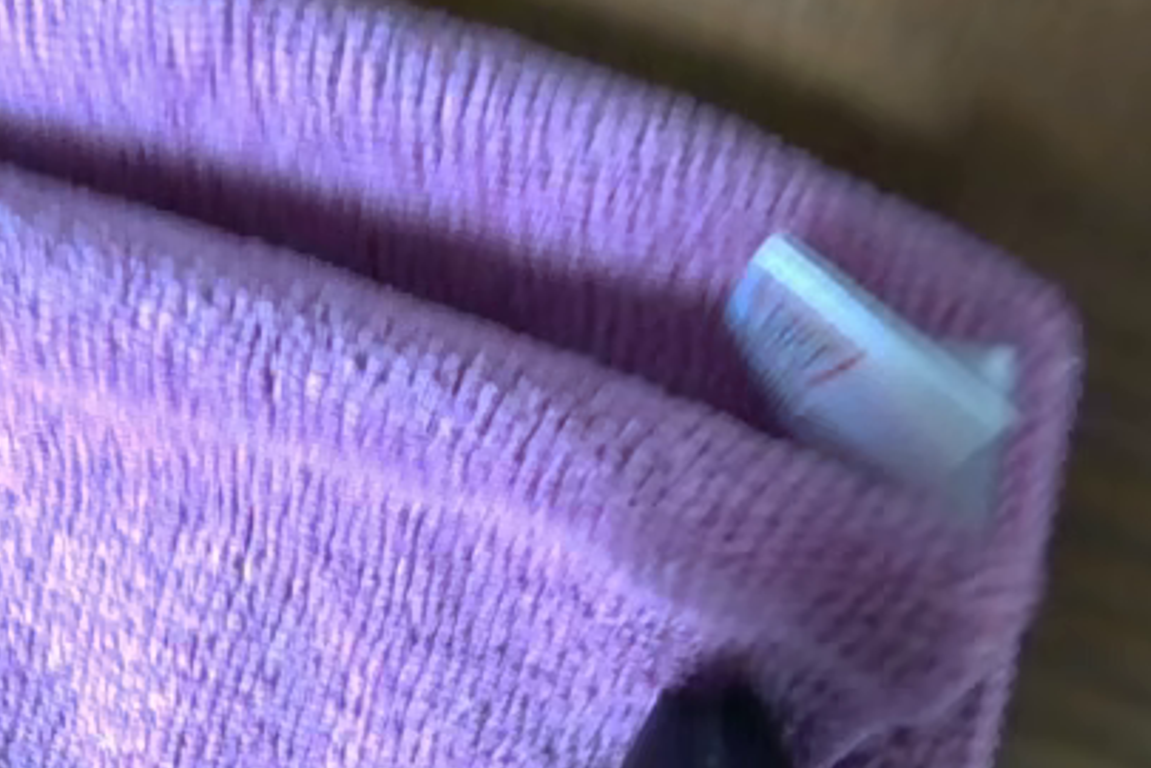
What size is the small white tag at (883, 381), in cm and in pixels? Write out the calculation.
Physical size ~ 2.7 cm
Edges: (728, 303), (999, 441)
Size in pixels = sqrt((999 - 728)**2 + (441 - 303)**2) = 304 px
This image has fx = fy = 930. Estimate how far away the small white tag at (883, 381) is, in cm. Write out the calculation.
Distance from the camera = focal length * physical size / size in pixels = 930 * 2.7 / 304 = 8.3 cm
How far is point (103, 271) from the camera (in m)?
0.091
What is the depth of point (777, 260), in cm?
8.3
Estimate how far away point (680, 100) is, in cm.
8.5
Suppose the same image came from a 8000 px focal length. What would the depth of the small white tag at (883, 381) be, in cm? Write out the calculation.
Distance from the camera = focal length * physical size / size in pixels = 8000 * 2.7 / 304 = 71.1 cm
